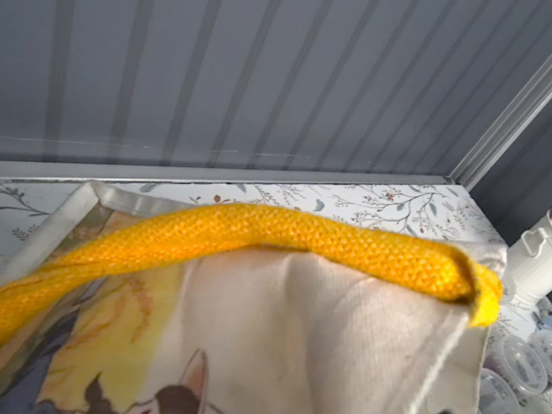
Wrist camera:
Operator: Give me the direct distance from the point at 358,198 to the point at 391,95. (in inches) No need to be exact. Leave out the unit.
Robot: 5
Operator: Camera-to-point at 56,31 range? (in inches) No need to be exact. Leave out the unit.
Robot: 16
Operator: Report the depth value at the point at 536,325. (in inches) No need to be exact. Leave out the unit.
Robot: 24
Operator: In terms of distance from the camera, does the point at 388,155 exceed the point at 249,33?
Robot: yes
Operator: Give me the range from the camera to the point at 131,333. (in inches) No need to be exact. Leave out the unit.
Robot: 6
Operator: For this image, is the point at 391,95 less than 10 inches away from the camera?
Robot: no
